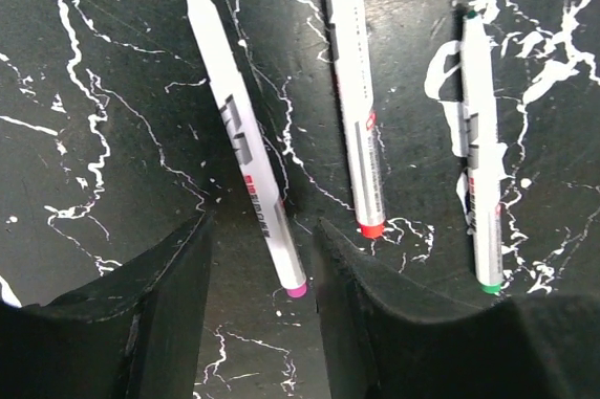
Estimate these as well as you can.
Considering the red cap located at (376, 230) and the green cap located at (493, 290), which is farther from the gripper's fingertip position? -> green cap
Left or right: which way does the magenta cap located at (299, 291) travel to reach the green cap located at (493, 290) in this shot? -> right
vertically in the picture, does the red cap located at (376, 230) go down or up to reach the magenta cap located at (299, 291)? -> down
